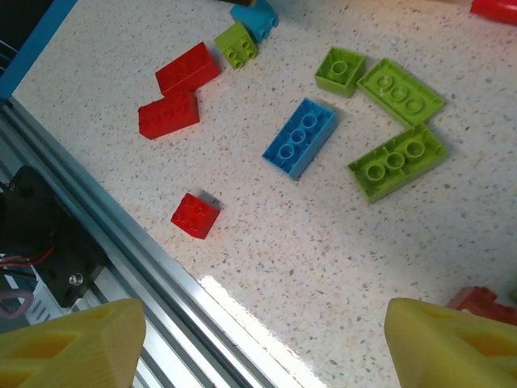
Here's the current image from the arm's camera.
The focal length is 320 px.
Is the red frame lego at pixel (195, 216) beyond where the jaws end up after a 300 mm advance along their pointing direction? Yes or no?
no

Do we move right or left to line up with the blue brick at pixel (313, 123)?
right

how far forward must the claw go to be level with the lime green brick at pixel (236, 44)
about 272 mm

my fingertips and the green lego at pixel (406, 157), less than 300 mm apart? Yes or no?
yes

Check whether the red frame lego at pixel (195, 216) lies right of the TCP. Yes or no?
no

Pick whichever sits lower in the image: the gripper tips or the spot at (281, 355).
the spot at (281, 355)

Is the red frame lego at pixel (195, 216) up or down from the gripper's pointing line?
down

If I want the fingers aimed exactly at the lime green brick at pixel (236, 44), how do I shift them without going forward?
25 mm left, 70 mm up

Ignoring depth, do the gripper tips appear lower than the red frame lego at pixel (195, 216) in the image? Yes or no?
yes

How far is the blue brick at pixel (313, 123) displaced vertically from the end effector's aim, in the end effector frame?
8 mm up

